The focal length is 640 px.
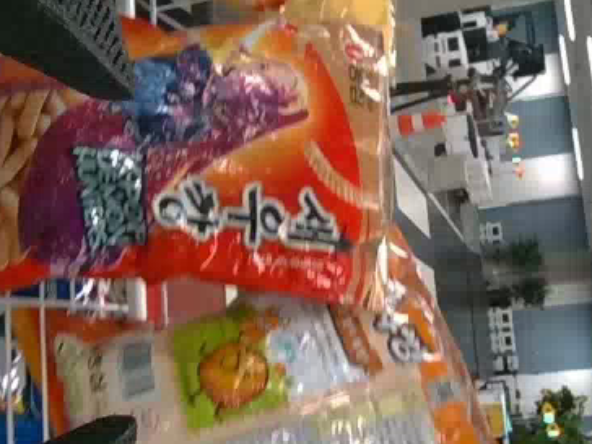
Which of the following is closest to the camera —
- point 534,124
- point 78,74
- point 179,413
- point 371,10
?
point 78,74

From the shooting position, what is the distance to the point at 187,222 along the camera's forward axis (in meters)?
0.315

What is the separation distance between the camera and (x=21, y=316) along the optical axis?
360 mm

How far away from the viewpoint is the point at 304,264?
32.2 centimetres

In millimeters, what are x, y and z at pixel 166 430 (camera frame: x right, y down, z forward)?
(-59, 97, 305)

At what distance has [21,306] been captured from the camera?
0.356 m

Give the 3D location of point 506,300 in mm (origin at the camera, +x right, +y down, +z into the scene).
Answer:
(2384, 887, 7006)

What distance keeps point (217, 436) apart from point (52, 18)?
225 mm

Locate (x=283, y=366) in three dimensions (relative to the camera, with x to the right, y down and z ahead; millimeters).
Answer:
(-5, 72, 317)

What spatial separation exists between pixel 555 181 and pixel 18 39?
739.3 centimetres

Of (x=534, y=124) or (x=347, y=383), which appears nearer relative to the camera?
(x=347, y=383)

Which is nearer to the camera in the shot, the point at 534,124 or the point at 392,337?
the point at 392,337

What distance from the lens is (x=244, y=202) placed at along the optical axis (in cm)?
32.0

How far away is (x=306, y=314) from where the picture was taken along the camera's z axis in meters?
0.335

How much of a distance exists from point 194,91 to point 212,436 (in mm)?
166

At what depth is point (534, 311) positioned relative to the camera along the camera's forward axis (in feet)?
22.383

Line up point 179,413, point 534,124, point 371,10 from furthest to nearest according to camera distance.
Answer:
point 534,124 → point 371,10 → point 179,413

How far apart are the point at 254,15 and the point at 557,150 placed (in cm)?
716.3

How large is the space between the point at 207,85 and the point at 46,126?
75 mm

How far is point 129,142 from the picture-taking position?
1.020ft

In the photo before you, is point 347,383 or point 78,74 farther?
point 347,383

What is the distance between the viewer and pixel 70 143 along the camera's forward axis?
0.308 metres

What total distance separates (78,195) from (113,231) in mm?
22
